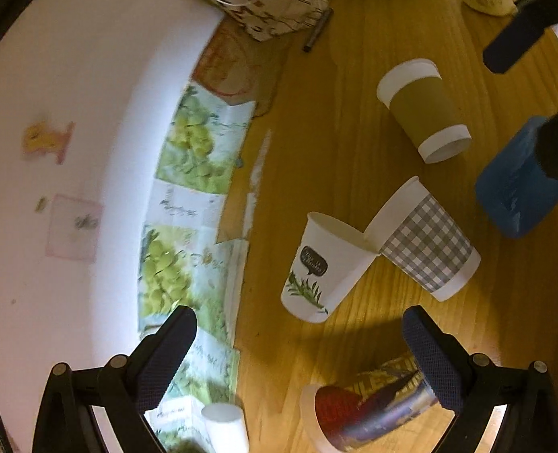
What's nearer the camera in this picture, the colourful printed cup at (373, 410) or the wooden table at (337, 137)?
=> the colourful printed cup
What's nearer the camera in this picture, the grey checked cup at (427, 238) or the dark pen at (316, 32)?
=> the grey checked cup
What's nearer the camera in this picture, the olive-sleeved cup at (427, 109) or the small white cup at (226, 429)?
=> the olive-sleeved cup
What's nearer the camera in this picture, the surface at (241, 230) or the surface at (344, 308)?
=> the surface at (344, 308)
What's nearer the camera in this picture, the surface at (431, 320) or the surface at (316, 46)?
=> the surface at (431, 320)
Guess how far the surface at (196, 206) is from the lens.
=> 36.0 cm
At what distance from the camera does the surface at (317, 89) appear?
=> 29.5 cm
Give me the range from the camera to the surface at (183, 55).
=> 28.1 cm
